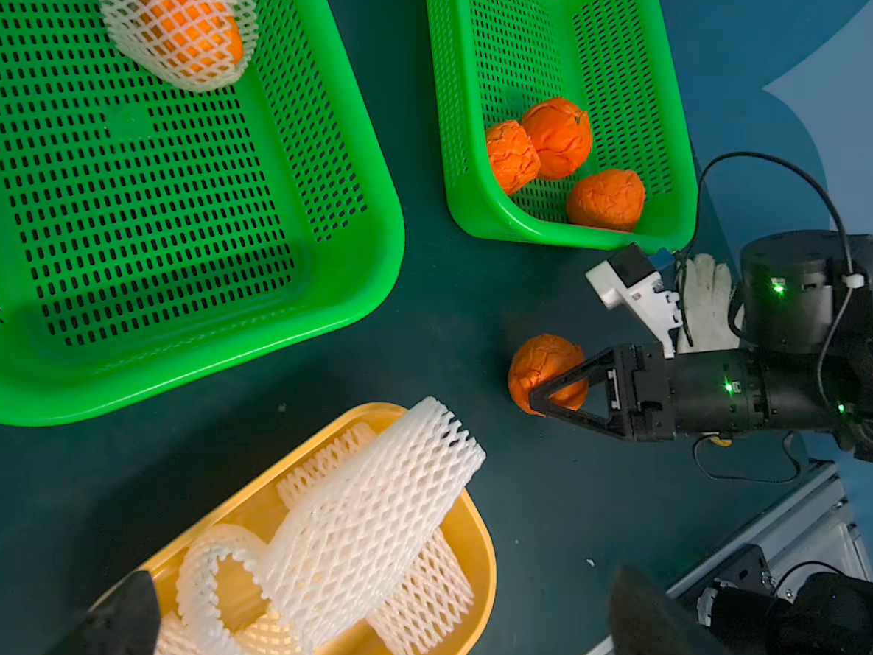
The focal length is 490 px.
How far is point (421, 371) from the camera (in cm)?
41.5
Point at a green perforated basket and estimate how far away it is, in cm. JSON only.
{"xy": [110, 232], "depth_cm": 33.0}
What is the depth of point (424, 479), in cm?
28.5
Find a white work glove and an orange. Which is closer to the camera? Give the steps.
White work glove: at (704, 290), depth: about 58.4 cm
Orange: at (557, 124), depth: about 45.1 cm
Comparison: 45.1 < 58.4
Closer to the camera: orange
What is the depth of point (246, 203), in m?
0.374
